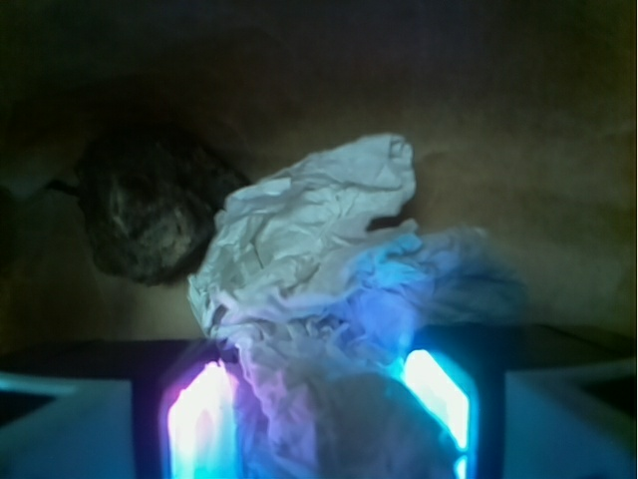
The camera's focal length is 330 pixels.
Camera-to-surface at x=59, y=209 range? Give it in mm. Roughly is fine.
84 millimetres

How far away from the viewer does the surface at x=111, y=148 sit? Give it in mm. Roughly is fine.
64 millimetres

Find the depth of the surface at x=29, y=268. Give it in mm. Roughly is fine.
85 millimetres

Any idea how far the surface at x=111, y=148 is from the surface at x=98, y=176? Give it in mm. Roughly is fine.
6 millimetres

Estimate the true distance between the surface at x=59, y=209 and the surface at x=32, y=276. Give it in mm. Roughly is fine.
21 millimetres

